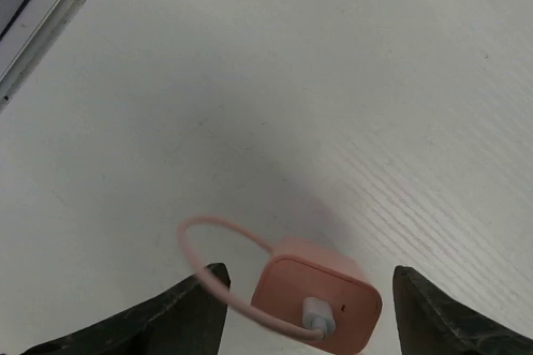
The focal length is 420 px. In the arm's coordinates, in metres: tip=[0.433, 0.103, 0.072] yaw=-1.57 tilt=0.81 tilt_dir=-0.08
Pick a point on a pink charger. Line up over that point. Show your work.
Pink charger: at (322, 301)
Where the gripper would land: (309, 275)
Error right in the image ~ 0.003 m
Error up in the image ~ -0.005 m
Image right, in the arm's axes = (cos(yaw), sin(yaw)) = (cos(-1.57), sin(-1.57)) = (0.001, -1.000)
Image up, in the arm's axes = (-sin(yaw), cos(yaw)) = (1.000, 0.001)
Move = error right * image right + error up * image up = 0.003 * (0.001, -1.000) + (-0.005) * (1.000, 0.001) = (-0.005, -0.003) m
Target = tip + move = (0.433, 0.103) + (-0.005, -0.003) = (0.428, 0.100) m
Length of the move = sqrt((-0.005)**2 + (-0.003)**2) = 0.006 m
Lined up before moving (within 0.02 m)? 0.006 < 0.02, so yes
